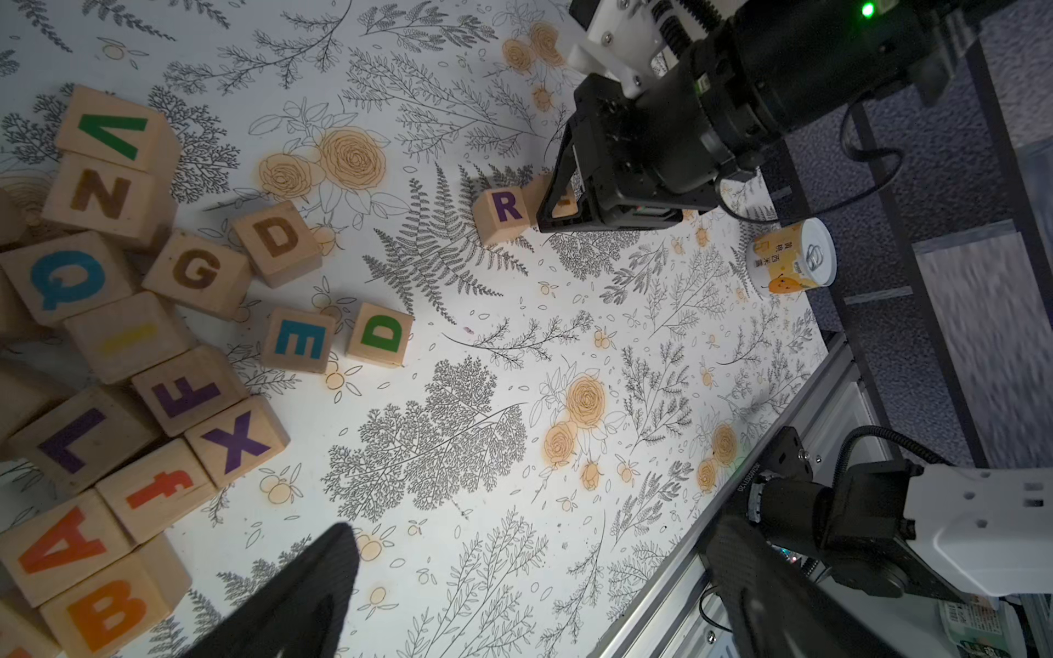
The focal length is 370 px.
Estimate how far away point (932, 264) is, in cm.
44.7
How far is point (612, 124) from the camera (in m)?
0.20
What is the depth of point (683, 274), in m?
0.39
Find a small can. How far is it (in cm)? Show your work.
Pixel: (791, 256)
Edge pixels: (781, 229), (801, 290)
Size in pixels = sqrt((801 - 781)^2 + (290 - 229)^2) = 64 px
True size: about 6.9 cm
Distance = focal length * true size / size in pixels = 370 * 6.9 / 64 = 39.9 cm
